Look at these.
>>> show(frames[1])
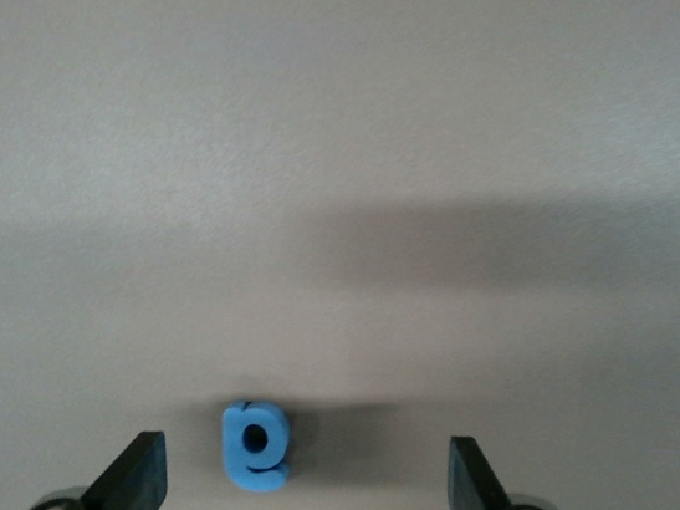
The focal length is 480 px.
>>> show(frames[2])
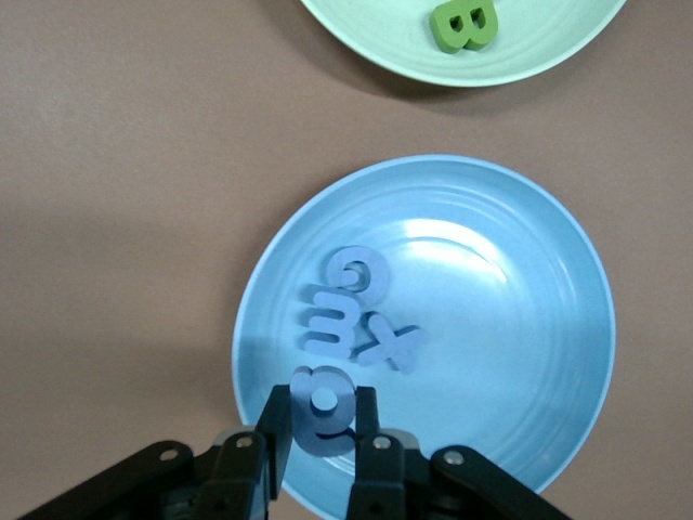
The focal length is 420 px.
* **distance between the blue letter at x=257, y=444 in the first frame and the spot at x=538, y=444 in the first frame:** 105 mm.
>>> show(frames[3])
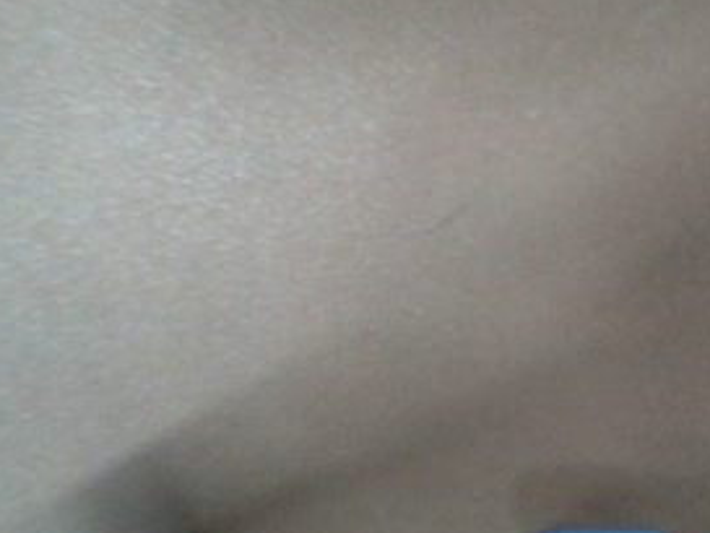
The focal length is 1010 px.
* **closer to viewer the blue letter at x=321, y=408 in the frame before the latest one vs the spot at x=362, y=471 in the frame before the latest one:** The spot at x=362, y=471 in the frame before the latest one.
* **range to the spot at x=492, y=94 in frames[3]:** 130 mm.
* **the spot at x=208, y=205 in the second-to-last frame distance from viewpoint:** 209 mm.
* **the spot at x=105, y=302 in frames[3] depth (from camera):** 146 mm.
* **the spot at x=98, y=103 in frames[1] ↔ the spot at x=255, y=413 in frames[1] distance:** 124 mm.
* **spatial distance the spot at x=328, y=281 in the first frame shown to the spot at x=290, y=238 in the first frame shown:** 21 mm.
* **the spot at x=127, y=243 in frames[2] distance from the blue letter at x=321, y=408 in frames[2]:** 130 mm.
